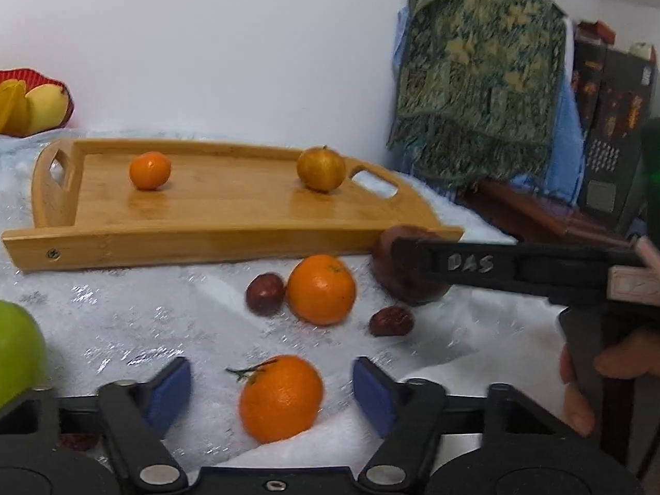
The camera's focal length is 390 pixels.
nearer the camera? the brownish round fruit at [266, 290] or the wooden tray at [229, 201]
the brownish round fruit
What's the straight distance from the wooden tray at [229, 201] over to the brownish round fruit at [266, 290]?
14.3 centimetres
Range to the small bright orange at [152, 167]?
31.4 centimetres
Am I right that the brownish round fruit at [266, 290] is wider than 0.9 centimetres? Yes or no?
yes
